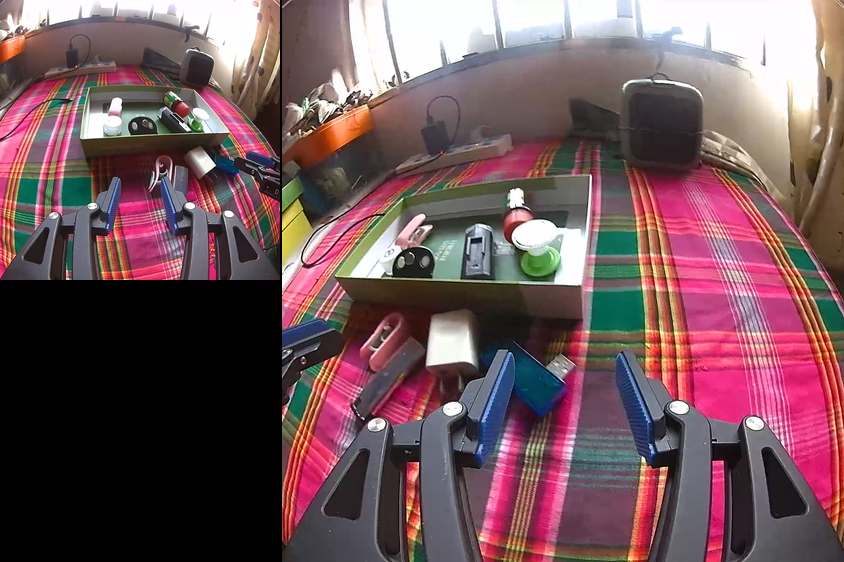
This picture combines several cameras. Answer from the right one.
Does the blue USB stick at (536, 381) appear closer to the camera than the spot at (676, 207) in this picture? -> Yes.
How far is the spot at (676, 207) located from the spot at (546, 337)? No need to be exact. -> Looks like 8 inches.
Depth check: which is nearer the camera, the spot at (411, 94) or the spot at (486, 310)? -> The spot at (486, 310) is nearer the lens.
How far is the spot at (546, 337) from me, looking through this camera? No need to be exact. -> The camera is 7 inches from the spot at (546, 337).
